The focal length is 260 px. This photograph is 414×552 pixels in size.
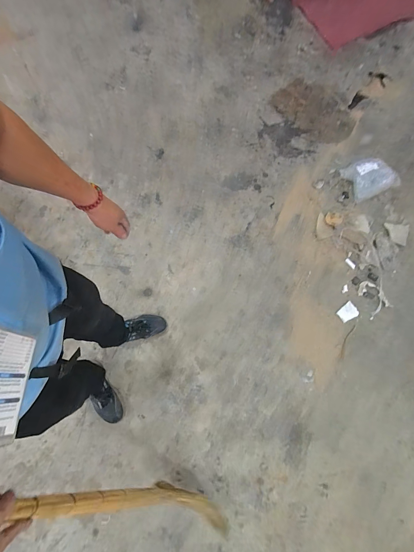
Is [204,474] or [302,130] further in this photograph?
[302,130]

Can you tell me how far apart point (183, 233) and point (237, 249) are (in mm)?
272

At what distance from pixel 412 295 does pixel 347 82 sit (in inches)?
47.70

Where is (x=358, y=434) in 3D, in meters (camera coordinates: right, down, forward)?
(0.613, 0.644, 1.070)

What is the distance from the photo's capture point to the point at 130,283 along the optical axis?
122.8cm

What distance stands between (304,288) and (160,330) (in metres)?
0.675

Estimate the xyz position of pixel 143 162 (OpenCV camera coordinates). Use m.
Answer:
(-0.337, -0.598, 1.391)

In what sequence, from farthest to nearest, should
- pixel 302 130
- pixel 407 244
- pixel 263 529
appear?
pixel 302 130
pixel 407 244
pixel 263 529

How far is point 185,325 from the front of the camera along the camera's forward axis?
1174mm

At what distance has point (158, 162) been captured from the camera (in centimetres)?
139.0

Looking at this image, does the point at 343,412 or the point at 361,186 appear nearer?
the point at 343,412

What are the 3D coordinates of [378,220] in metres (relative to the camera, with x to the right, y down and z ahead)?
(0.826, -0.270, 1.271)

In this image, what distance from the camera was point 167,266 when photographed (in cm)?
124.7

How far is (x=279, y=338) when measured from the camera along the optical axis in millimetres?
1151

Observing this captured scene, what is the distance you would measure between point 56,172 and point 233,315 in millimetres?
919

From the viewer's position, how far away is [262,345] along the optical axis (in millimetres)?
1151

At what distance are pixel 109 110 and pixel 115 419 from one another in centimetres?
156.1

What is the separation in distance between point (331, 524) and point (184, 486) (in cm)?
57.4

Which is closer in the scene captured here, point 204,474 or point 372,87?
point 204,474

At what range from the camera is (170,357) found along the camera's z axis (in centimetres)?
116.0

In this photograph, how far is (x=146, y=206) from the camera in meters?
1.321

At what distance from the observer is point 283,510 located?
1.008 meters

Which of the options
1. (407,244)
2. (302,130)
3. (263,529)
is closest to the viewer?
(263,529)
